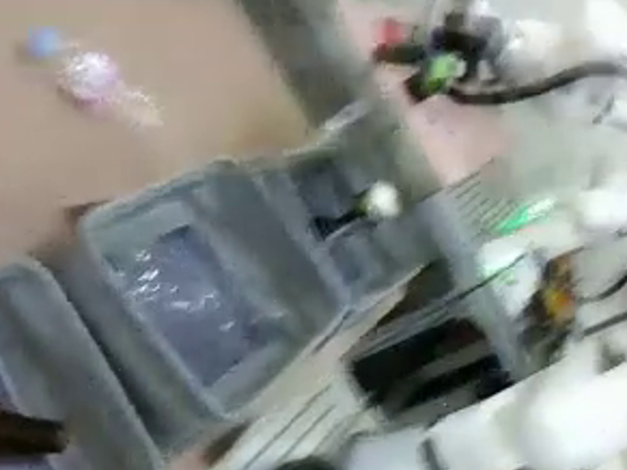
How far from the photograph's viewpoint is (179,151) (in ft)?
3.145

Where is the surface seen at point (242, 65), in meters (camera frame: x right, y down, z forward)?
(-0.107, -0.268, 1.214)

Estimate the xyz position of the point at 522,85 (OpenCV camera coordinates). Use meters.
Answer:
(0.283, -0.205, 1.023)

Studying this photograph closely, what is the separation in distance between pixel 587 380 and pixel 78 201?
2.168ft

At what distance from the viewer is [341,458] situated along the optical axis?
45.69 inches

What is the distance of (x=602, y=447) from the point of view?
0.922 metres

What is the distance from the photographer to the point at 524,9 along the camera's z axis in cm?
329.3

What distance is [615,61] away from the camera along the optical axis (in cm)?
96.1

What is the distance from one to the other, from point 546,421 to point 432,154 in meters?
1.357

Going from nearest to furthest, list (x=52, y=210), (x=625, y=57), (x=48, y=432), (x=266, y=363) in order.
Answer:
(x=48, y=432)
(x=52, y=210)
(x=266, y=363)
(x=625, y=57)

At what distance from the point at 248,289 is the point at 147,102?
0.270m

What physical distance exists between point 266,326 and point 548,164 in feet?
9.021

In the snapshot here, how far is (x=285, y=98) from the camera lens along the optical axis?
4.227 ft

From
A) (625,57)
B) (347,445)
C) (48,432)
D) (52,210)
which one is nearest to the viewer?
(48,432)

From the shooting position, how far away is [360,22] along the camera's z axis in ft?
7.517

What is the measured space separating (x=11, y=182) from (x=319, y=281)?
13.98 inches

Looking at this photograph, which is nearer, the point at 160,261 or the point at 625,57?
the point at 160,261

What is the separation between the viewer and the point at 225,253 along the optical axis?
90.5 cm

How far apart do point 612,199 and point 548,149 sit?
4.152 feet

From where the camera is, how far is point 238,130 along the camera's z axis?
1.103m

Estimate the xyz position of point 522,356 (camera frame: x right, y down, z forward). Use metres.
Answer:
(0.588, 0.325, 2.120)

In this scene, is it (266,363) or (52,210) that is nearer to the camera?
(52,210)

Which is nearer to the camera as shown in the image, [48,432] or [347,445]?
[48,432]
